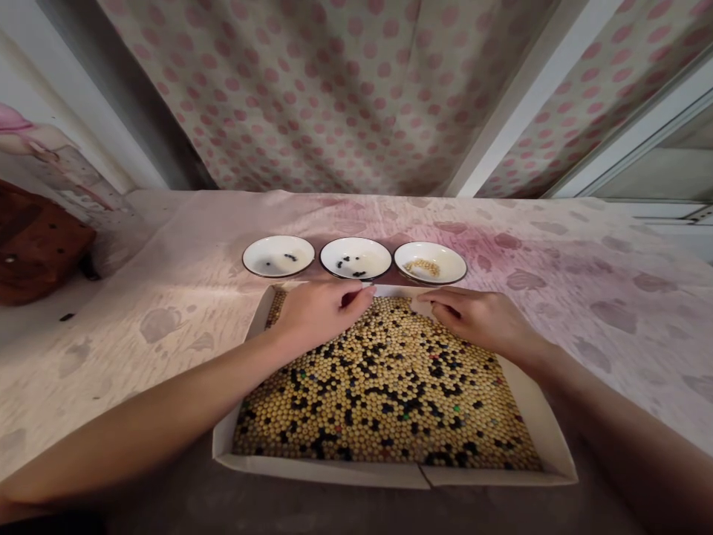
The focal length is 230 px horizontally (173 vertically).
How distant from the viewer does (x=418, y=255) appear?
42.2cm

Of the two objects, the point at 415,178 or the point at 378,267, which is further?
the point at 415,178

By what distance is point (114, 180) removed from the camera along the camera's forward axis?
47.3 centimetres

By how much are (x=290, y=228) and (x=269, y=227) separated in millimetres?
42

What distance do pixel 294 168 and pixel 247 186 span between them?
18.0 cm

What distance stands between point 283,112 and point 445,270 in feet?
1.804

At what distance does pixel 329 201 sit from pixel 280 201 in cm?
11.3

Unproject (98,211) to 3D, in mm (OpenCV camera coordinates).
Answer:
(-451, -131, 355)

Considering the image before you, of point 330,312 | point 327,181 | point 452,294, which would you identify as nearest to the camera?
point 330,312

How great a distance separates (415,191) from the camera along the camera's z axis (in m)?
0.753

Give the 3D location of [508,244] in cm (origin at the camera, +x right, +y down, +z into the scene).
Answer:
(29.5, -6.0, 49.0)

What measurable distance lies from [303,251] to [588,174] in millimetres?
765

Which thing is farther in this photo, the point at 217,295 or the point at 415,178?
the point at 415,178

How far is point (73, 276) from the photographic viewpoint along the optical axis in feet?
1.036

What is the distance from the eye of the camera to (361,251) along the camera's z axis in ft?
1.313

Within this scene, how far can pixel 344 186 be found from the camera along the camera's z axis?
66.5cm

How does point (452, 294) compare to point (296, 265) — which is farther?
point (296, 265)

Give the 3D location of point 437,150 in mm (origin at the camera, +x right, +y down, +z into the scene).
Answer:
(199, -385, 595)

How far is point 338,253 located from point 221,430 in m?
0.311

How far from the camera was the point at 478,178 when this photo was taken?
574 millimetres

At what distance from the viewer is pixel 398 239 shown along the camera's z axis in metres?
0.463

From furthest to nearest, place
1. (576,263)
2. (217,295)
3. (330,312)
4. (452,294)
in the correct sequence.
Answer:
(576,263)
(217,295)
(452,294)
(330,312)

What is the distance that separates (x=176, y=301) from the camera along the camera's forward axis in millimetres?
315
